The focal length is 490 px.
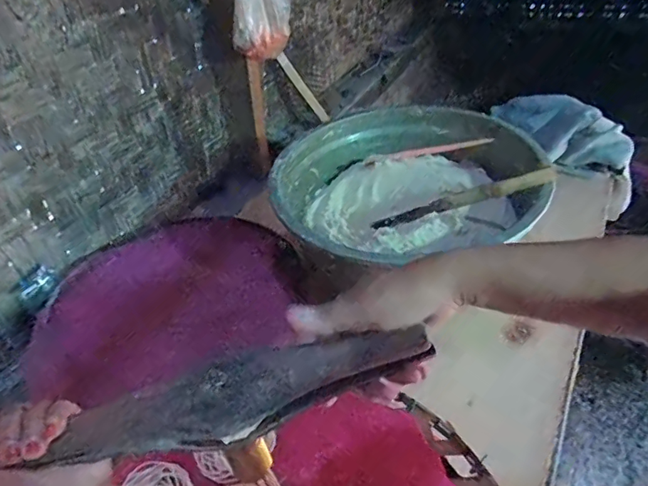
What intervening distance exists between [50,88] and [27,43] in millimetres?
76

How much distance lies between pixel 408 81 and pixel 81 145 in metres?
2.09

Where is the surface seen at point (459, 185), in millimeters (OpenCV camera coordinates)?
(216, -91, 787)

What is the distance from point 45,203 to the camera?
2.867ft

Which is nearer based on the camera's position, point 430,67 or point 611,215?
point 611,215

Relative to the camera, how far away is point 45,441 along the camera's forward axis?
33.9 cm

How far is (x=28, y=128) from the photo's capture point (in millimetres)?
807

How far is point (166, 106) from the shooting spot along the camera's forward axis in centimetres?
107.3

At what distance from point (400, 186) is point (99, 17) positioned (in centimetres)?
60.8

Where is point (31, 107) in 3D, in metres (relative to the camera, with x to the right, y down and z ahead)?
(-0.475, -0.221, 0.804)

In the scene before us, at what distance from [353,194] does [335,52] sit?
0.99 m

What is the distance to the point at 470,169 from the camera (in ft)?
2.80

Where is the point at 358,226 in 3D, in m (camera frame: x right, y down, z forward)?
(0.055, -0.026, 0.785)

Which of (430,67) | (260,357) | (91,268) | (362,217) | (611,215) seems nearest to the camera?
(260,357)

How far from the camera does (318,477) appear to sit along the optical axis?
0.46m

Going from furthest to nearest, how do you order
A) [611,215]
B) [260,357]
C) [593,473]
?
[593,473]
[611,215]
[260,357]

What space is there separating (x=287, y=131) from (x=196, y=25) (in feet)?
1.37

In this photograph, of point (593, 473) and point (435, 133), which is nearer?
point (435, 133)

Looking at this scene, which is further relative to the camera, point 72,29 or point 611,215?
point 611,215

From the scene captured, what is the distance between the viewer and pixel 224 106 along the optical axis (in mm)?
1217

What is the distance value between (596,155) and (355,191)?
466mm

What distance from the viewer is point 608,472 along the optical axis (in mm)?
1435

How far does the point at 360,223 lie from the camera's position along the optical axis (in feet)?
2.61
